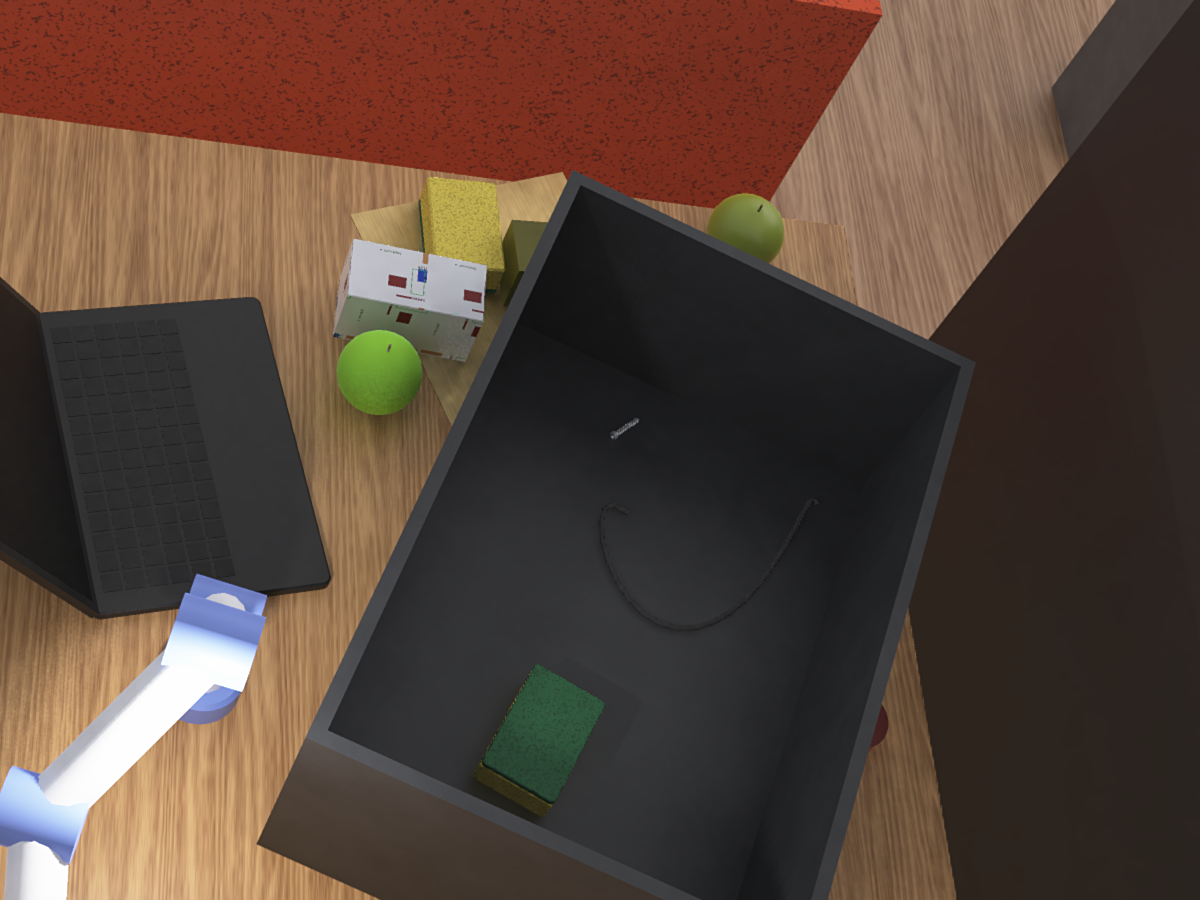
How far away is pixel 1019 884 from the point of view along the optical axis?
206.6 centimetres

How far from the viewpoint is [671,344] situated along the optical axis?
190.8 cm

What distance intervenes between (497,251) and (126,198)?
0.35 m

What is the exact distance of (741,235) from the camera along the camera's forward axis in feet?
6.63

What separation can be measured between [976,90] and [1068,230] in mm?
1277

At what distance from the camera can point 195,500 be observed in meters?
1.74

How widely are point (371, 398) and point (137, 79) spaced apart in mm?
557

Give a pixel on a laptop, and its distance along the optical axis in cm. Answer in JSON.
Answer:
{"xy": [149, 455], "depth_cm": 175.1}

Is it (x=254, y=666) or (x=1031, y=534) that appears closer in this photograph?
(x=254, y=666)

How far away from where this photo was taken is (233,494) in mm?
1758

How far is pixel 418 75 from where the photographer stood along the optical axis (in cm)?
216.7

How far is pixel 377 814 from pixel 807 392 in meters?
0.63

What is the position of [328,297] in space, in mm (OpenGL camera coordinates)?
(-256, 144, -1909)

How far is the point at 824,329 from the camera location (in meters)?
1.82

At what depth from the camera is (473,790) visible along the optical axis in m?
1.69

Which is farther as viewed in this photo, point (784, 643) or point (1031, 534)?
point (1031, 534)

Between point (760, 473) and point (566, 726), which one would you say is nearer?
point (566, 726)

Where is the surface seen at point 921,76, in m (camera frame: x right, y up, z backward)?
(0.523, 0.608, -3.287)
